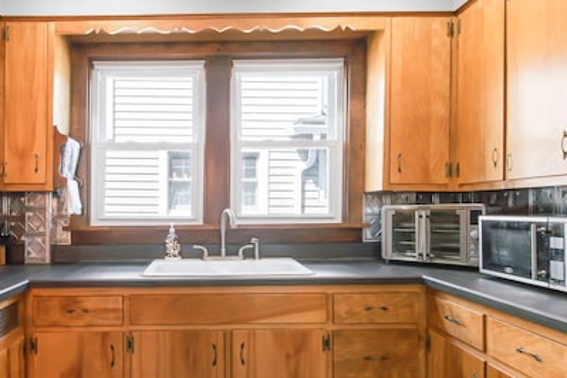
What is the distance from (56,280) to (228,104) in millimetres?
1465

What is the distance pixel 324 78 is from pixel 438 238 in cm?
120

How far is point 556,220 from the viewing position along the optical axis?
178 centimetres

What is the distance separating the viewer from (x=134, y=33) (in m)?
2.53

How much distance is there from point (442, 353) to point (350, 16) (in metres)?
1.78

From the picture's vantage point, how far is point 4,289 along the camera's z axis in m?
1.69

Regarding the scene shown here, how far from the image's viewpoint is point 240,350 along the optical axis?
6.80 ft

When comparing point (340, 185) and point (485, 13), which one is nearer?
point (485, 13)

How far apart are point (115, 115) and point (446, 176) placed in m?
1.98

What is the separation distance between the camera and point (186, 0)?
2.47m

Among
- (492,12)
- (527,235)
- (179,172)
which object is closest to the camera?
(527,235)

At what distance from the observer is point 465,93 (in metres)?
2.54

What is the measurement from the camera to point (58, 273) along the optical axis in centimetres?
213

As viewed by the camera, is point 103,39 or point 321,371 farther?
point 103,39

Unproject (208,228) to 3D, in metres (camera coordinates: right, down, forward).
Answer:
(-0.47, 0.24, 2.73)

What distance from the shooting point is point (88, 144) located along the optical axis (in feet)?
8.74

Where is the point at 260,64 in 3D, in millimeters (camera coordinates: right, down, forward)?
(-154, -762, 2856)

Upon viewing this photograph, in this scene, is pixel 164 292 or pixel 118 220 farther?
pixel 118 220

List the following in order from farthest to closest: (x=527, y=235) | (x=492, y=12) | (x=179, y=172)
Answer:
(x=179, y=172)
(x=492, y=12)
(x=527, y=235)

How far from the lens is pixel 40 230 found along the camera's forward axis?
2460 millimetres

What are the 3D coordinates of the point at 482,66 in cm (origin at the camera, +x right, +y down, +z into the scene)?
(95, -59, 241)

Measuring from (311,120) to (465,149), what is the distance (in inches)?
35.3

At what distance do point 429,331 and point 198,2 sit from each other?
207 centimetres
